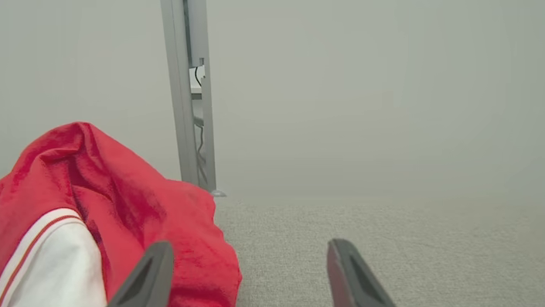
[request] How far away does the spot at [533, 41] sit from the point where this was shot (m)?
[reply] 0.719 meters.
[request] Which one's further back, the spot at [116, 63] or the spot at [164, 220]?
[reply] The spot at [116, 63].
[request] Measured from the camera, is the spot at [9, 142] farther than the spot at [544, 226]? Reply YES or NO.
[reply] YES.
